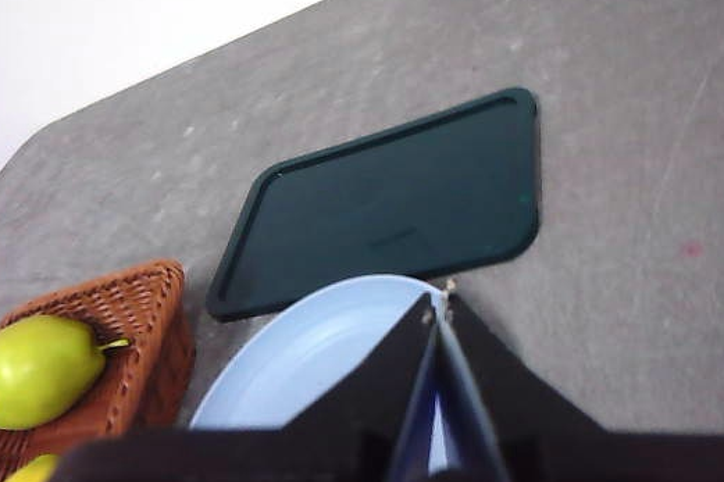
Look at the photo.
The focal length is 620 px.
Figure out the distance from the fingertips to the plate at [324, 335]. Approx. 30.5 centimetres
Is it the brown wicker basket at [132, 302] or the lemon at [28, 478] that's closer to the gripper fingers? The lemon
